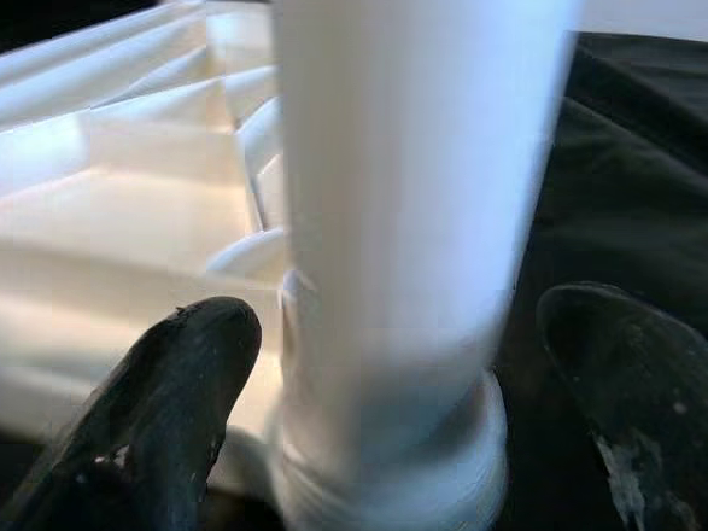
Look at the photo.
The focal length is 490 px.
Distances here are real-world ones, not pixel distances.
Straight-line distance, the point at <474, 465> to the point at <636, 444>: 1 in.
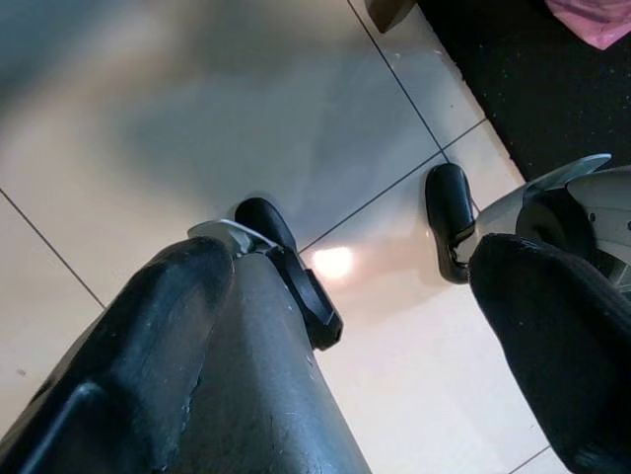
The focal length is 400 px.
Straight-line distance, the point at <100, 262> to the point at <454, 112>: 23 in.
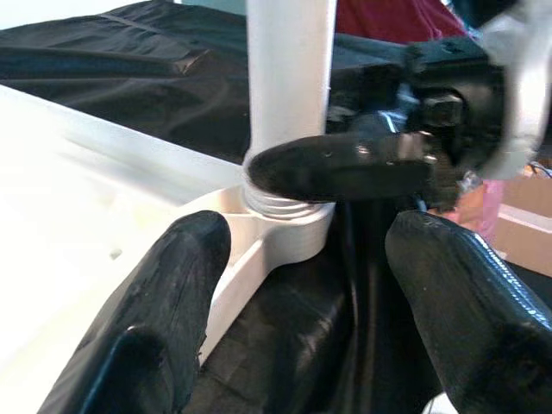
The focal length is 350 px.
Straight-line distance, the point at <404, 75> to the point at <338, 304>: 4 in.
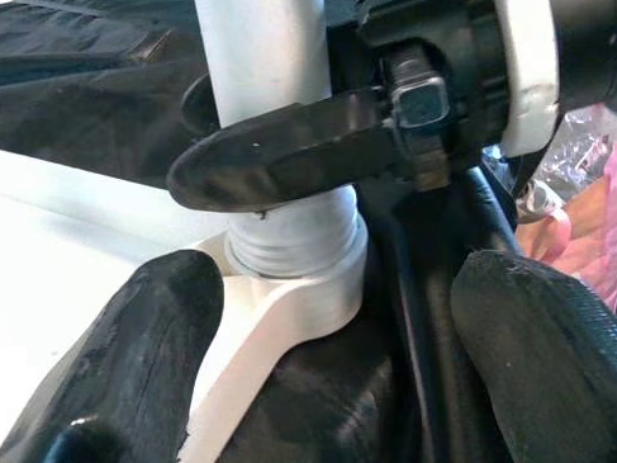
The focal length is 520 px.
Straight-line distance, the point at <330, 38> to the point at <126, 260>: 6 in.
